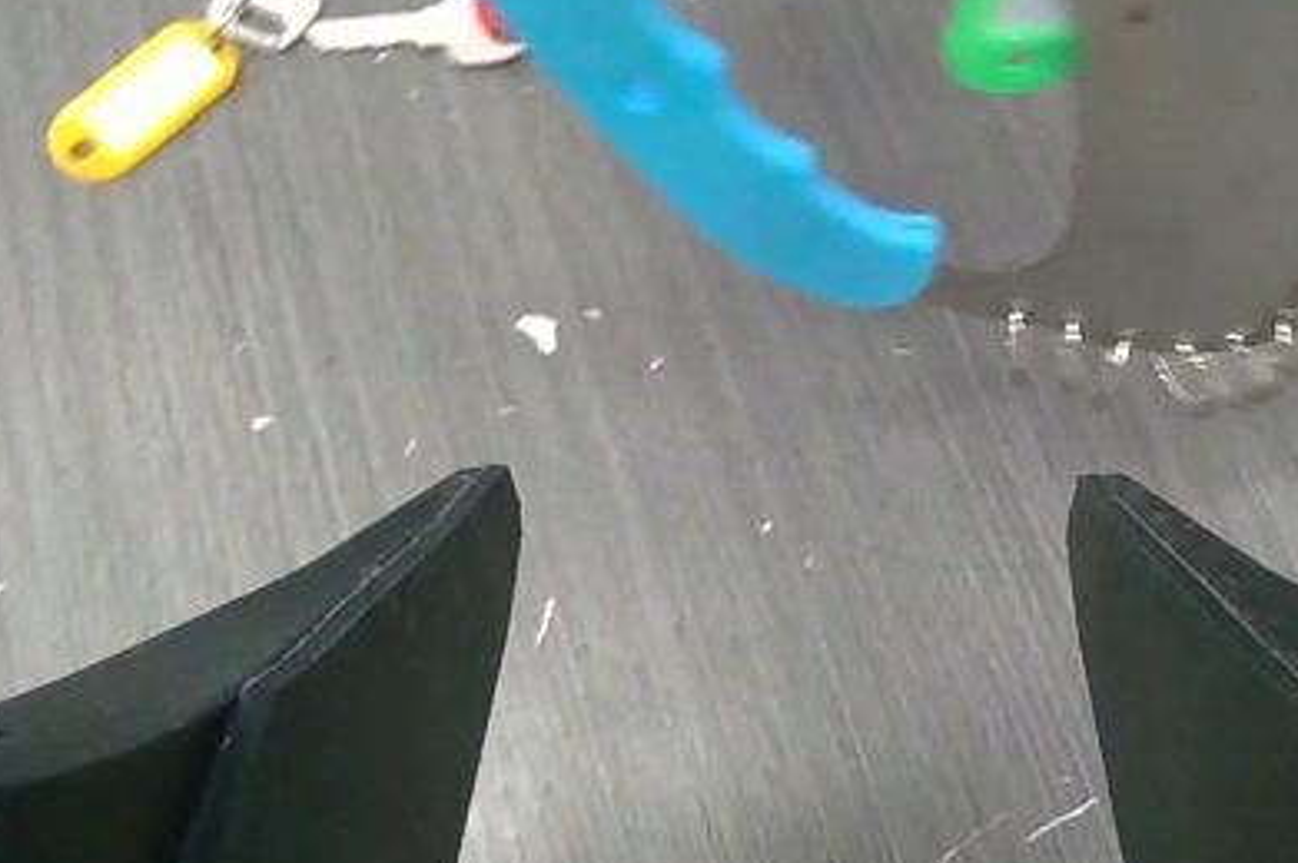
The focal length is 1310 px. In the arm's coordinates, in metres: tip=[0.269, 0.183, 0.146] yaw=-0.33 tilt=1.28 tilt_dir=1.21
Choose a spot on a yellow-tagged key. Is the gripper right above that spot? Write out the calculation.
Yellow-tagged key: at (180, 71)
Going straight down, the gripper lands at: (726, 678)
Gap right in the picture ≈ -0.133 m
Gap up in the picture ≈ 0.137 m
Picture right, in the arm's axes = (cos(yaw), sin(yaw)) = (cos(-0.33), sin(-0.33)) = (0.946, -0.324)
Picture up, in the arm's axes = (-sin(yaw), cos(yaw)) = (0.324, 0.946)
Move = gap right · picture right + gap up · picture up = -0.133 · (0.946, -0.324) + 0.137 · (0.324, 0.946) = (-0.081, 0.173) m
Goal = tip + move = (0.269, 0.183) + (-0.081, 0.173) = (0.188, 0.356) m
Length of the move = √((-0.081)² + 0.173²) = 0.191 m
Lined up (within 0.02 m)? 0.191 ≥ 0.02, so no
